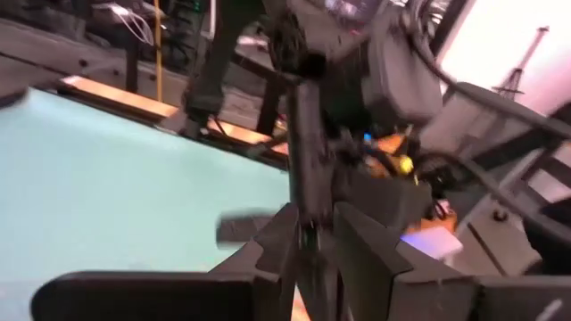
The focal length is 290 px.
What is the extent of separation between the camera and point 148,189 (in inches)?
20.83

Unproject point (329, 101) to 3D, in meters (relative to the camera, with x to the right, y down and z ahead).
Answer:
(0.030, -0.045, 0.211)

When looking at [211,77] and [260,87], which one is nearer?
[211,77]

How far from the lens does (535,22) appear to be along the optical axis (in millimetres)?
2912

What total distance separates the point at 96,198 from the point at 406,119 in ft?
1.647

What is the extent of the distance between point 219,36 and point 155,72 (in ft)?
9.243

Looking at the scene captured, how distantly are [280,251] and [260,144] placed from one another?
626 millimetres

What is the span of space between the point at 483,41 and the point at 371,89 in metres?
3.743

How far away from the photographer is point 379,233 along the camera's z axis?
78 mm

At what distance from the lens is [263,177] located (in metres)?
0.671

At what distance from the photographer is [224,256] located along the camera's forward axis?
1.515 feet

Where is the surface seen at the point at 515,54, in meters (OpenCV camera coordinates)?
(2.437, -1.166, 3.064)

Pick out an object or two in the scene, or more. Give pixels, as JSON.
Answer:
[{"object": "slim black utensil", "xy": [300, 152]}]

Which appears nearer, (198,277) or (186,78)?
(198,277)

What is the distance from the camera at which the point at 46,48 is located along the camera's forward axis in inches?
116.37

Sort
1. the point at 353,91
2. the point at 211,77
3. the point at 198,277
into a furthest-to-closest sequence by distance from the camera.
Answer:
the point at 211,77, the point at 353,91, the point at 198,277

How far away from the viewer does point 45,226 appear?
40.9 centimetres

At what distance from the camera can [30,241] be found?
387 mm
